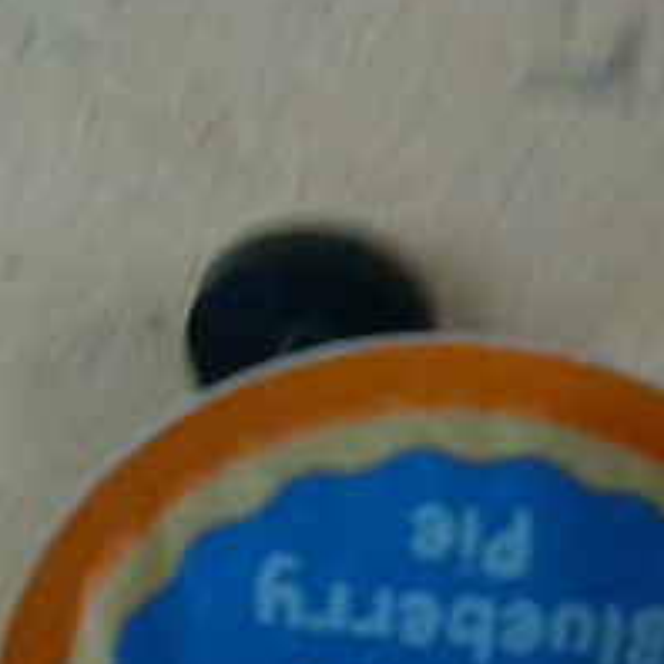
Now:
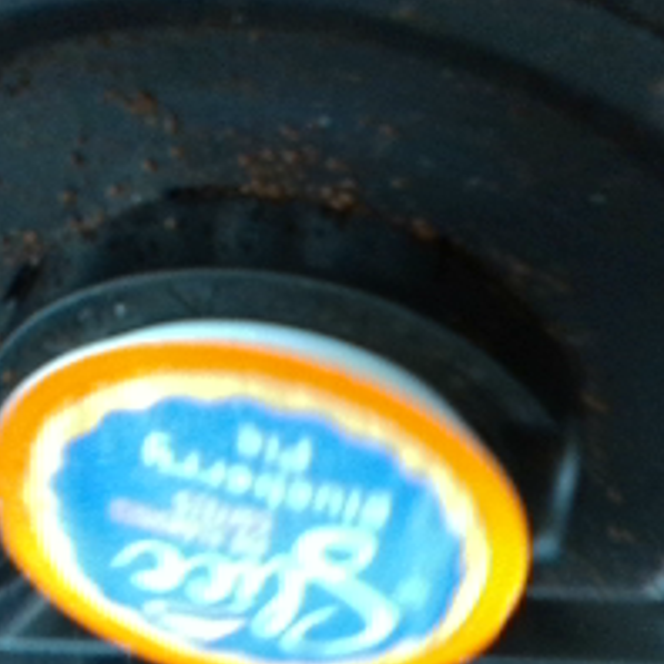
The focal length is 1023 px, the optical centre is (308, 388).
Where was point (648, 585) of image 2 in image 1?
out of view
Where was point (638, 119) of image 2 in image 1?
out of view
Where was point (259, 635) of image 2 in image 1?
out of view
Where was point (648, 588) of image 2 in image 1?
out of view
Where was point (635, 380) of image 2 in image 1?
out of view
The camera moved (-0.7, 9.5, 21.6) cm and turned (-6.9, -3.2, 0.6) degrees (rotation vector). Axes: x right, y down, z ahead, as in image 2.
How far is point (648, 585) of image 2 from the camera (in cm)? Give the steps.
In image 1: out of view, so can't triangulate
Depth ≈ 11.9 cm
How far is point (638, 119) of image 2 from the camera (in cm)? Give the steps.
In image 1: out of view, so can't triangulate
Depth ≈ 6.6 cm
